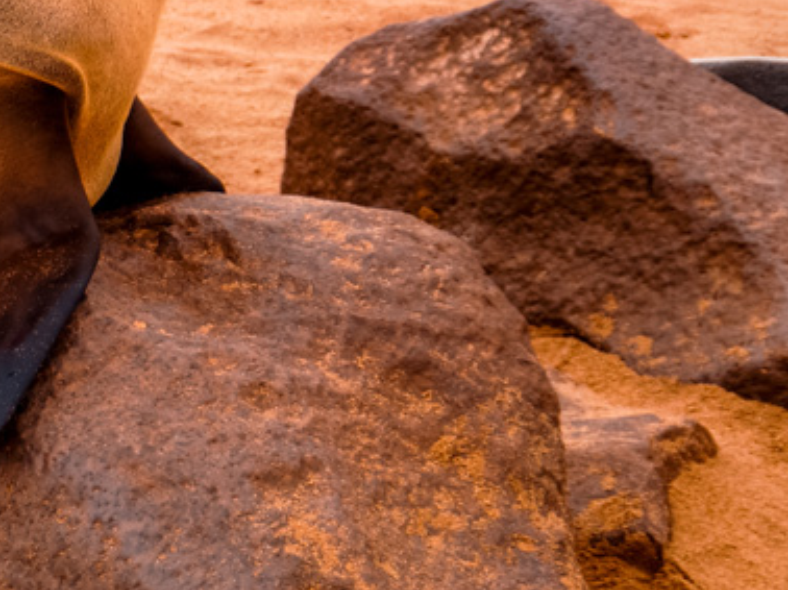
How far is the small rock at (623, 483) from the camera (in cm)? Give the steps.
Opposite edges: (552, 385), (715, 443)
Physical span ≈ 24.0 cm
Span in the image = √((715 − 552)² + (443 − 385)²) = 173 px
Focal length ≈ 3630 px
Depth = focal length × physical span / span in the image = 3630 × 24.0 / 173 = 503.6 cm
